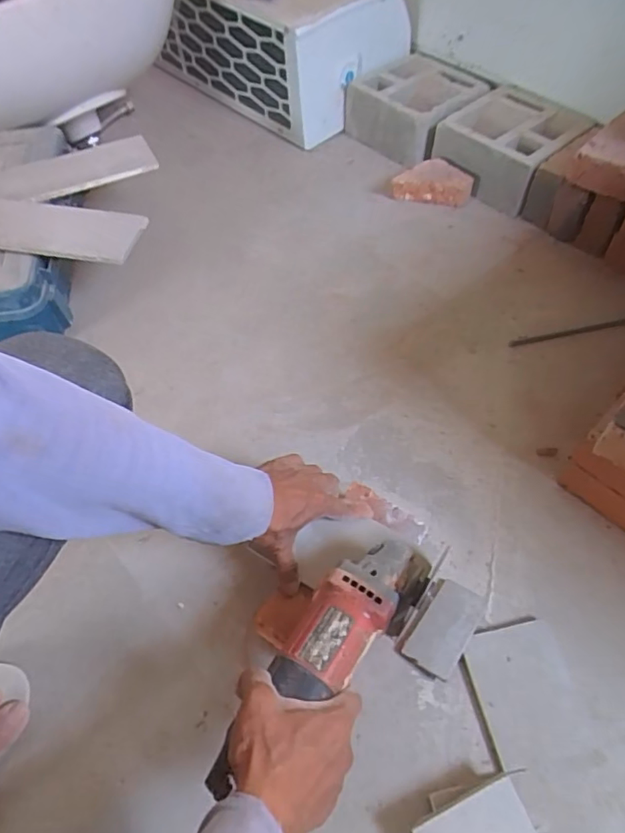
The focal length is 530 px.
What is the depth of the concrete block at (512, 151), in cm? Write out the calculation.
Edge pixels: (562, 107), (481, 202)
Actual span ≈ 23.1 cm
Apparent span = √((562 - 481)² + (202 - 107)²) = 125 px
Depth = focal length × actual span / apparent span = 530 × 23.1 / 125 = 97.9 cm
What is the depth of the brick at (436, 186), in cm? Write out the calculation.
Edge pixels: (391, 179), (472, 190)
Actual span ≈ 14.8 cm
Apparent span = √((472 - 391)² + (190 - 179)²) = 82 px
Depth = focal length × actual span / apparent span = 530 × 14.8 / 82 = 95.7 cm
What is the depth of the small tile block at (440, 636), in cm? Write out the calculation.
Edge pixels: (464, 587), (417, 668)
Actual span ≈ 9.7 cm
Apparent span = √((464 - 417)² + (668 - 587)²) = 94 px
Depth = focal length × actual span / apparent span = 530 × 9.7 / 94 = 54.7 cm
